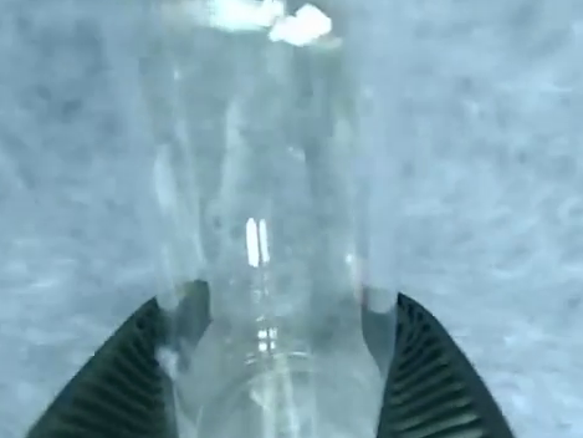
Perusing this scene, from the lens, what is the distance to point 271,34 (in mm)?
93

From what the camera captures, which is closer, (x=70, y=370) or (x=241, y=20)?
(x=241, y=20)

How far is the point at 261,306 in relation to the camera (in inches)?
4.58

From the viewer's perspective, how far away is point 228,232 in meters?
0.11

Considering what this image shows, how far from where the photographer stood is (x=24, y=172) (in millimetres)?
110

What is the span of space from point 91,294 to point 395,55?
3.24 inches

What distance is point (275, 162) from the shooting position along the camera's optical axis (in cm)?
10.2

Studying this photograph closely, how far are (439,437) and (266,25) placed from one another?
0.07m

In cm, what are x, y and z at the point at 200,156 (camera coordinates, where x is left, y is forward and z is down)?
(1.7, 10.2, -1.1)

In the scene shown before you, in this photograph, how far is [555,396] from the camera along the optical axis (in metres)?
0.14

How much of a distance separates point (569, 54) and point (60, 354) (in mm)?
125

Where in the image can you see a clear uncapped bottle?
(257, 173)

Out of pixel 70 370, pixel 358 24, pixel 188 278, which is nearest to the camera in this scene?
pixel 358 24

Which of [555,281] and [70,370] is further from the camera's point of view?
[70,370]

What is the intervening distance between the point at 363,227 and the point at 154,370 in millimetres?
46

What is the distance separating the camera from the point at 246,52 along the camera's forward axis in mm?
95

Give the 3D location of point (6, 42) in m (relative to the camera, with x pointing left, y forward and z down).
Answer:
(0.049, 0.097, -0.030)

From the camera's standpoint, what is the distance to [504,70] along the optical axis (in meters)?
0.09
